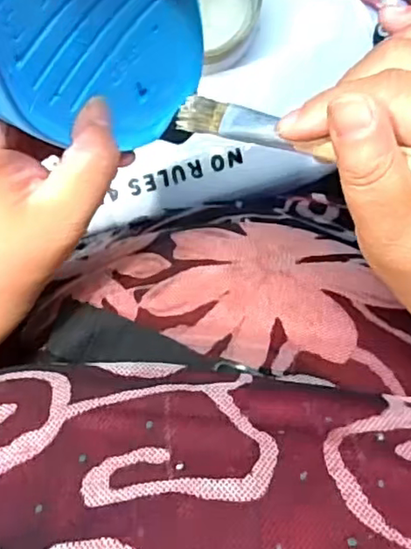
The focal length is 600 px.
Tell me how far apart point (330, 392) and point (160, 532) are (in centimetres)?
9.9

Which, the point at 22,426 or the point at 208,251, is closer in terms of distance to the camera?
the point at 22,426

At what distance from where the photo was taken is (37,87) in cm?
22.6

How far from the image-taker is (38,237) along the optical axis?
0.255 m

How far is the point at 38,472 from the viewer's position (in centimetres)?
19.3

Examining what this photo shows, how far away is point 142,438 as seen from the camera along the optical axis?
8.04 inches

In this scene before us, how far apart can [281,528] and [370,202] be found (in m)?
0.112

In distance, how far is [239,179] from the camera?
467 millimetres

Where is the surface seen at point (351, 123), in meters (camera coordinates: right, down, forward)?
(0.048, -0.049, 0.199)

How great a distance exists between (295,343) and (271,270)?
0.154 feet

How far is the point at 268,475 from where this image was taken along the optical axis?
0.194 meters

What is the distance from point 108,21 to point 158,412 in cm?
15.4

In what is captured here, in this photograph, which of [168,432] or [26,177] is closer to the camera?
[168,432]

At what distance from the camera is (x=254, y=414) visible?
8.65 inches

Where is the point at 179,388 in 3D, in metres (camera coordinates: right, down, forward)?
(-0.010, 0.043, 0.225)

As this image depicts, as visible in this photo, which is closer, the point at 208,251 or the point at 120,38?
the point at 120,38

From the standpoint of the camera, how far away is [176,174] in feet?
1.534

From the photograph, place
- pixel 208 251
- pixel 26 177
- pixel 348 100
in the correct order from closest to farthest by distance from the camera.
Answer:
pixel 348 100
pixel 26 177
pixel 208 251

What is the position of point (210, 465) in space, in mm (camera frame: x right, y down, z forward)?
(1, 62, 195)

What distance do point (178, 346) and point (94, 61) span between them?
5.33 inches

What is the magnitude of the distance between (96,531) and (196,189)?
33.0cm

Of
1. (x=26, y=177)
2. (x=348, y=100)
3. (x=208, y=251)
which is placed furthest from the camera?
(x=208, y=251)

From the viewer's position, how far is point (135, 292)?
1.050ft
